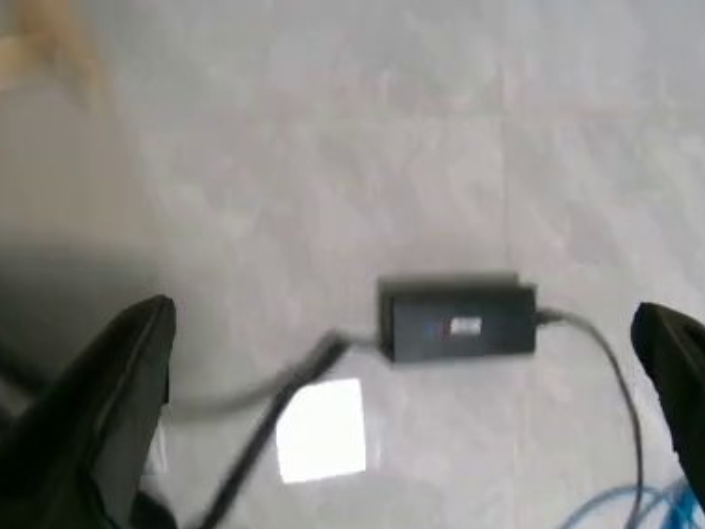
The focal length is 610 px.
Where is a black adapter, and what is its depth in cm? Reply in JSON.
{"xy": [449, 318], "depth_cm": 79.4}
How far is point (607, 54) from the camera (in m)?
0.844
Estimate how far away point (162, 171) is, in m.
0.731
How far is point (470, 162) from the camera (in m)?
0.826
